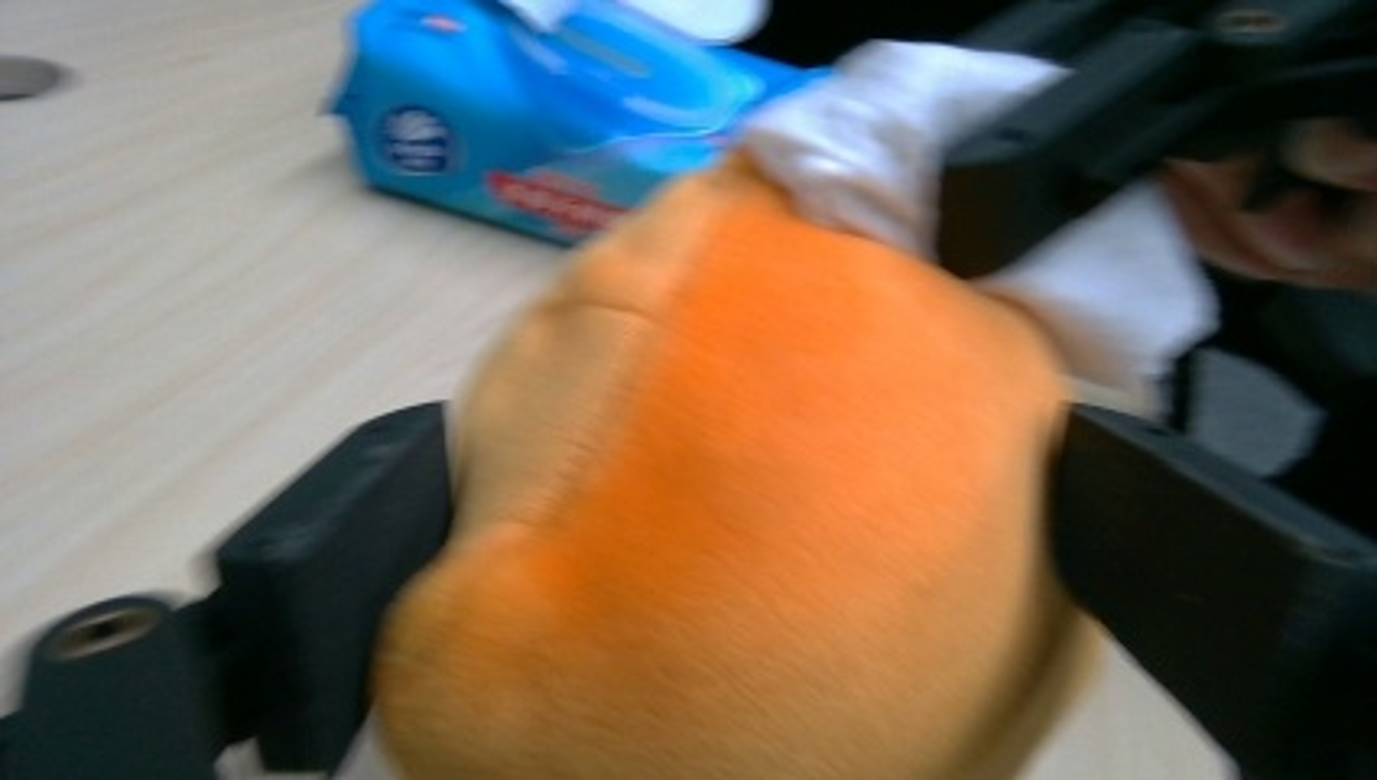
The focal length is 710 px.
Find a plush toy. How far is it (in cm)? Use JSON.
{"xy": [738, 593], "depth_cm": 7.6}
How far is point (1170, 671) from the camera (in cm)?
7.3
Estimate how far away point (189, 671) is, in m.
0.052
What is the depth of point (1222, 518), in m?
0.067
